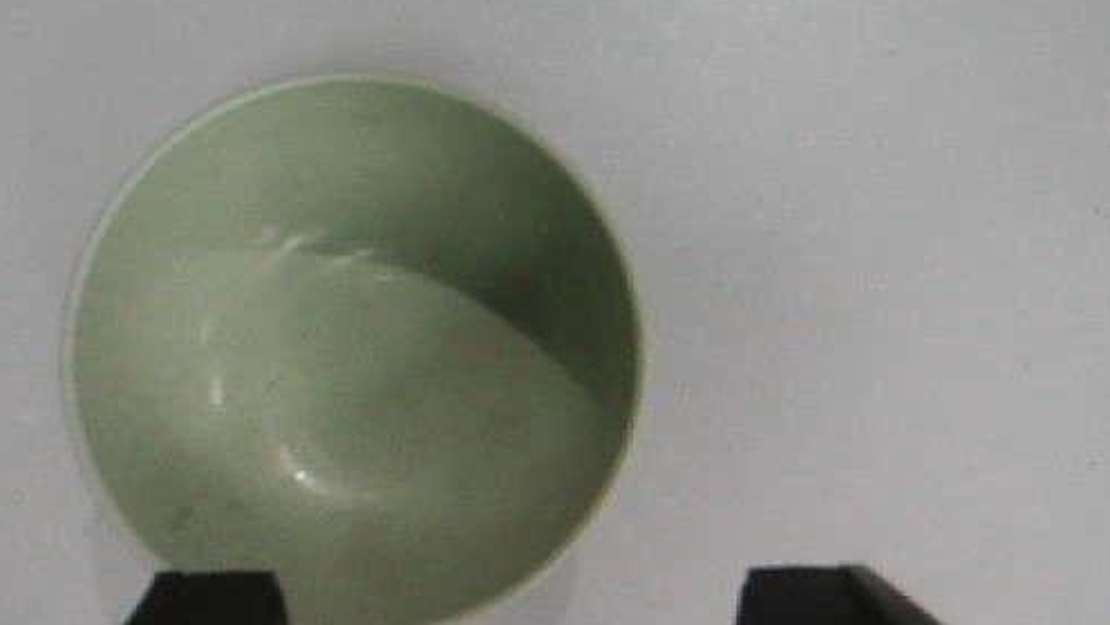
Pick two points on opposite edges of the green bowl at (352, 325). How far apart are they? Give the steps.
Actual span: about 12.9 cm
Edge pixels: (96, 230), (613, 468)
Span in pixels = sqrt((613 - 96)^2 + (468 - 230)^2) = 569 px
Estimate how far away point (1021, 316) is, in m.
0.304
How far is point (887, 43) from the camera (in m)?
0.314
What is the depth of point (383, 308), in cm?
30.3
